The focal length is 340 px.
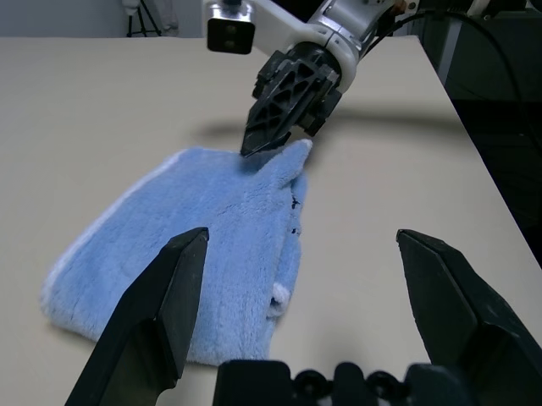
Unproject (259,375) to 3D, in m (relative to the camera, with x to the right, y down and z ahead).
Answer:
(-0.002, 0.032, 0.062)

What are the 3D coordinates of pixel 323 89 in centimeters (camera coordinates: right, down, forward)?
(4.0, -9.0, 25.9)

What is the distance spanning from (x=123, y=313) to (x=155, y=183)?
0.20 m

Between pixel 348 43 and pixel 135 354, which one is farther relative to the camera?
pixel 348 43

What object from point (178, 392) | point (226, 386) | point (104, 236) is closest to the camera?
point (226, 386)

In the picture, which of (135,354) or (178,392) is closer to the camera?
(135,354)

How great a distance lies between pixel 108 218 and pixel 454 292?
8.64 inches

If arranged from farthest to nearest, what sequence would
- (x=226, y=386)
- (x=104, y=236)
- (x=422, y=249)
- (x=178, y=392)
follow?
1. (x=104, y=236)
2. (x=178, y=392)
3. (x=422, y=249)
4. (x=226, y=386)

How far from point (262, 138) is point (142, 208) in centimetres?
10.1

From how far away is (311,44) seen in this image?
267 mm

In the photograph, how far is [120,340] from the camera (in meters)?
0.07

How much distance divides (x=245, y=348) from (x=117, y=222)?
0.417 ft

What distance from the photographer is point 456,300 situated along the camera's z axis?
8.1 cm

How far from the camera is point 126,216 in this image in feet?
0.77

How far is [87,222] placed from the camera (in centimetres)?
24.1

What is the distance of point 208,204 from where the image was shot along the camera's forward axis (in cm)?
24.2

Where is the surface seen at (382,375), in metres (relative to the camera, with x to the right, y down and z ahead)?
(0.021, 0.032, 0.062)

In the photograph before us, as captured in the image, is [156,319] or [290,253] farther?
[290,253]

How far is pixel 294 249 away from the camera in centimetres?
21.8

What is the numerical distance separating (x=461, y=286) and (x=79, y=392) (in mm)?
86

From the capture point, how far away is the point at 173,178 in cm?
26.5

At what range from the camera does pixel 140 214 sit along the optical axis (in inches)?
9.21

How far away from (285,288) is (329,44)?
0.20m
